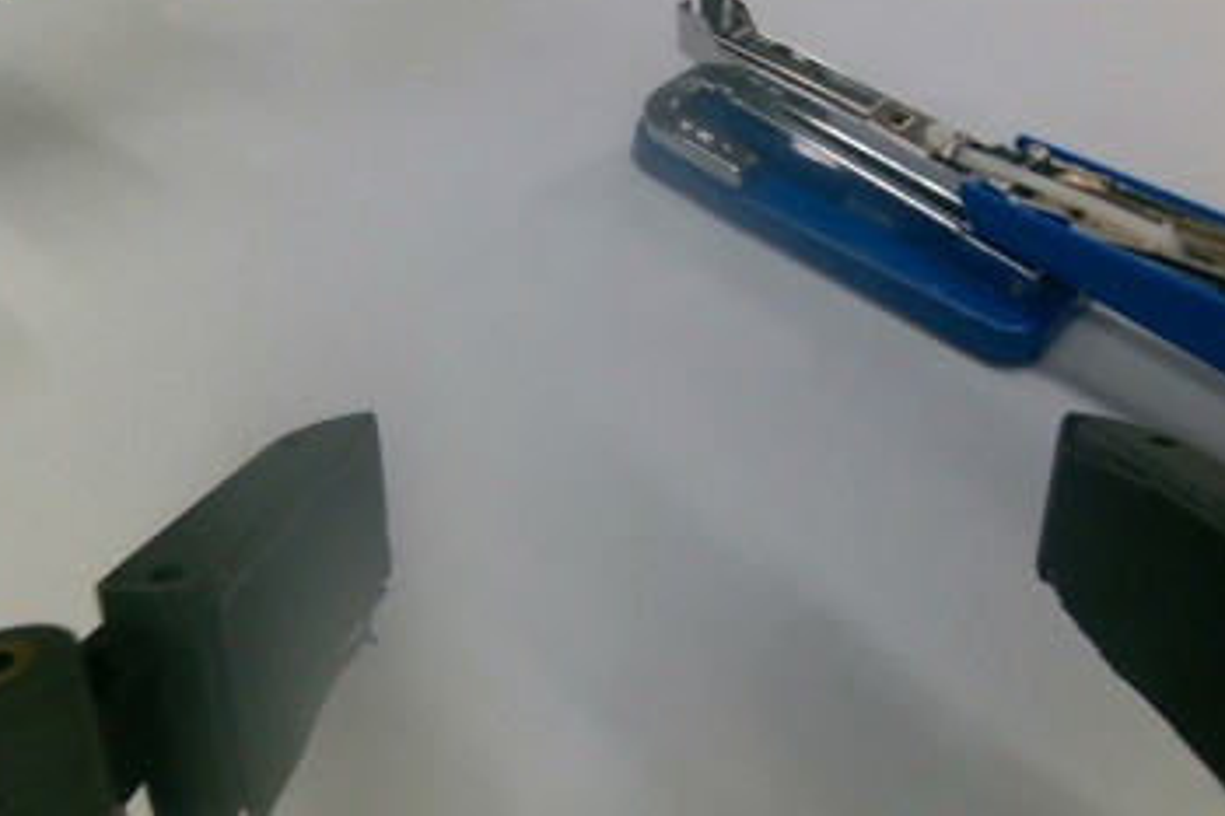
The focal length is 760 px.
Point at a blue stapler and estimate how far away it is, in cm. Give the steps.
Position in the image: (981, 232)
Edge pixels: (974, 356), (1063, 150)
Span in the image = sqrt((1063 - 974)**2 + (356 - 150)**2) = 224 px
Real span ~ 5.0 cm
Depth = focal length * real span / span in the image = 760 * 5.0 / 224 = 17.0 cm
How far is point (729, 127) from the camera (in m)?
0.21
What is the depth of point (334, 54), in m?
0.29
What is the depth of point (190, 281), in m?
0.22
